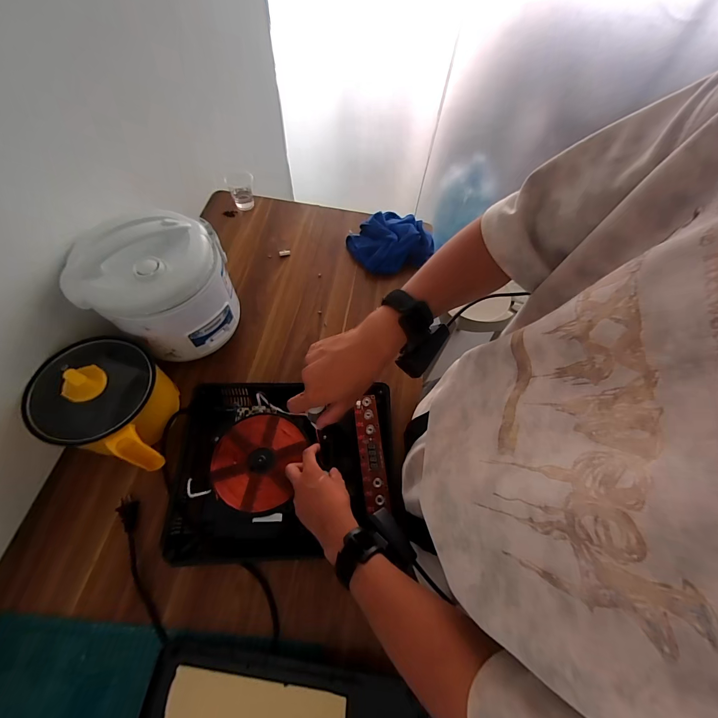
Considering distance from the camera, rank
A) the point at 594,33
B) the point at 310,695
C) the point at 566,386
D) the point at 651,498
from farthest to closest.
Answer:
the point at 594,33 → the point at 310,695 → the point at 566,386 → the point at 651,498

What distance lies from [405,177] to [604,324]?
59.25 inches

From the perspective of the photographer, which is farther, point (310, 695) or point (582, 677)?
point (310, 695)

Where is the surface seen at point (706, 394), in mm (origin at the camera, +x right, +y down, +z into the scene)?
(170, 17, 159)

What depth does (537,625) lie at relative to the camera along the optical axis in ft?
0.69

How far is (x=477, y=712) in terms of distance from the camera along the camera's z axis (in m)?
0.22

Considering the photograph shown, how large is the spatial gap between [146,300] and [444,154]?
1405 mm

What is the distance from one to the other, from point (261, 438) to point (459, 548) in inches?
14.11

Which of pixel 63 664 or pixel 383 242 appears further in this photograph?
pixel 383 242

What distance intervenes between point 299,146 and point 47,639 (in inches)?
69.74

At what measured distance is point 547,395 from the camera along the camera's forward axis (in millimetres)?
255

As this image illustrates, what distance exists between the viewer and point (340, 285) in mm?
770

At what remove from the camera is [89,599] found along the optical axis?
48.4cm

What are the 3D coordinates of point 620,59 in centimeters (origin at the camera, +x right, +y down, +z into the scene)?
(87.7, -100.5, 109.3)

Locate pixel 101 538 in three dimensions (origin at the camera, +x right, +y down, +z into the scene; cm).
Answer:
(-43.3, 30.1, 54.7)

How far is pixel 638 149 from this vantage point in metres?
0.24

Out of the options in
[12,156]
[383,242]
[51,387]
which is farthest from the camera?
[12,156]

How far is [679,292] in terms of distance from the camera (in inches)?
6.96

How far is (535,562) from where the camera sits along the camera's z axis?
22.1 cm

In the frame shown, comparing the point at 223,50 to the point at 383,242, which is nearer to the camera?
the point at 383,242

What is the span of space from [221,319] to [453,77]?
1.15 m

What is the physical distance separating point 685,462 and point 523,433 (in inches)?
4.09

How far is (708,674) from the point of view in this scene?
0.453 ft
